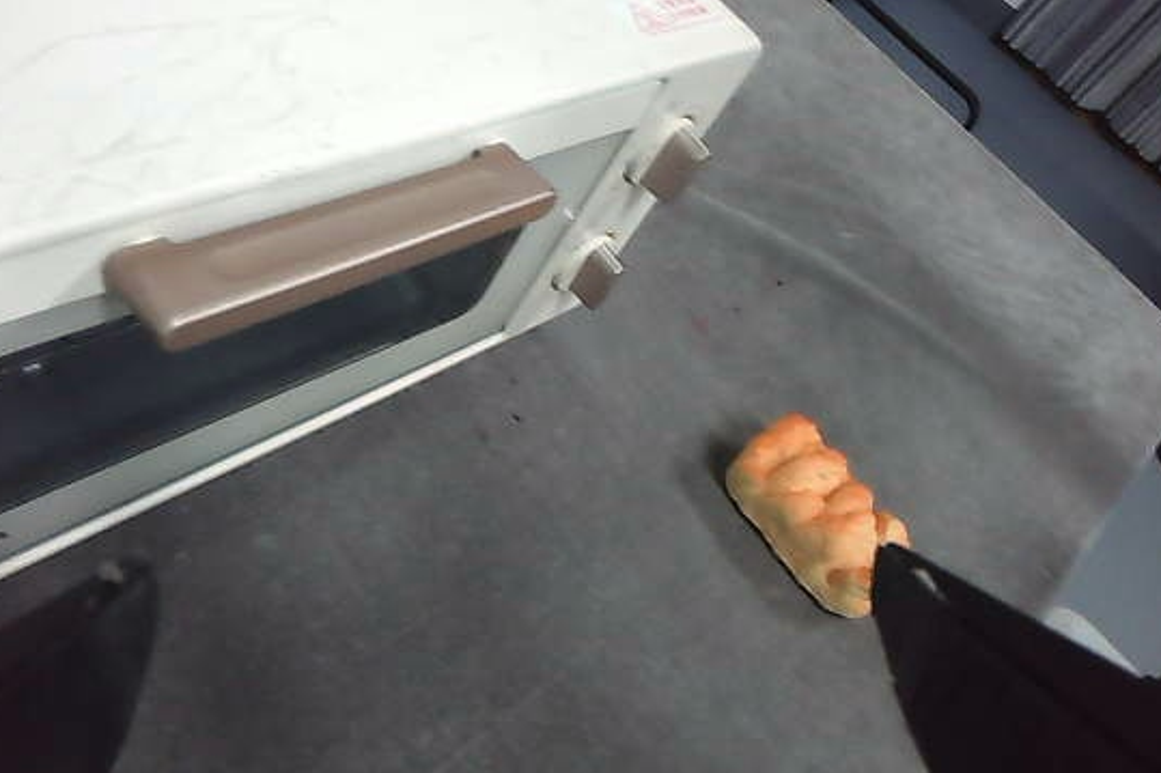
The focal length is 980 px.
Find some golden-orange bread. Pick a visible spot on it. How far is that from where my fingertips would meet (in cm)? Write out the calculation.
Where the fingertips would meet: at (525, 578), depth ≈ 12.3 cm
Golden-orange bread: at (791, 483), depth ≈ 49.7 cm
Forward = object depth − fingertip depth = 49.7 − 12.3 = 37.4 cm
Right of the fingertips ≈ 13.8 cm
Down from the fingertips ≈ 4.1 cm
Straight-line distance = √(forward² + right² + down²) = √(37.4² + 13.8² + 4.1²) = 40.1 cm
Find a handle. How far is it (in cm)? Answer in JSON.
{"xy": [197, 289], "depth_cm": 23.3}
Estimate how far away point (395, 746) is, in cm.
38.0
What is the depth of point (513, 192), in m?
0.300
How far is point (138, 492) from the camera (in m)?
0.363
